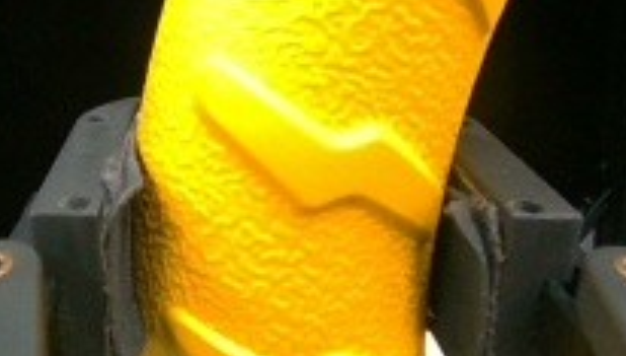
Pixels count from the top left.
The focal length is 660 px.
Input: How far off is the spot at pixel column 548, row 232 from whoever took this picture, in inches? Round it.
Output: It's about 3 inches away.
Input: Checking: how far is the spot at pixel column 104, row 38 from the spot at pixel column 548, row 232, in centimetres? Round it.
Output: Somewhere around 108 centimetres.
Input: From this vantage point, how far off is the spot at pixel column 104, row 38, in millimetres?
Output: Around 1064 millimetres.
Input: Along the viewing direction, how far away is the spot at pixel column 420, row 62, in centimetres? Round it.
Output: 7 centimetres.
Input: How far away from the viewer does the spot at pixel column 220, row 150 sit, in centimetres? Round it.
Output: Roughly 7 centimetres from the viewpoint.
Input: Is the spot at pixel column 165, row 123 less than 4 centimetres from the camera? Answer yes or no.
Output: no
